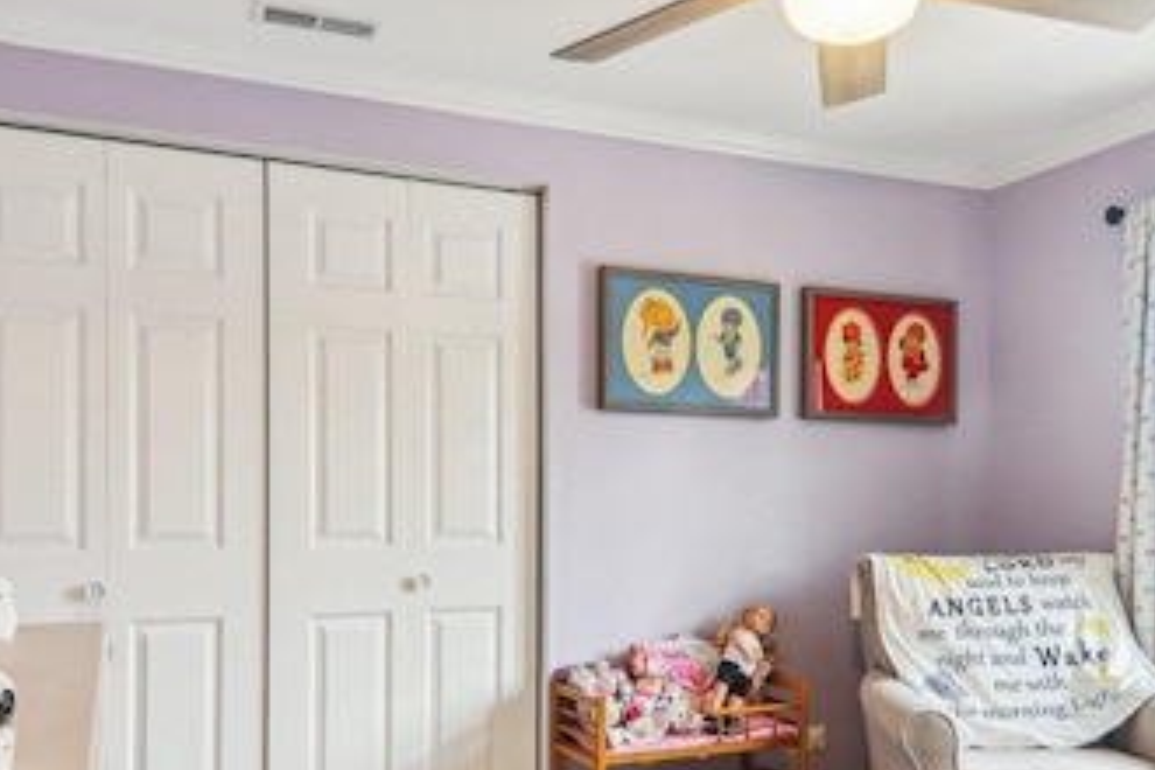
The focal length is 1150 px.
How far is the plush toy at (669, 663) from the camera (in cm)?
357.1
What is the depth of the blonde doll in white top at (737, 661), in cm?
357.2
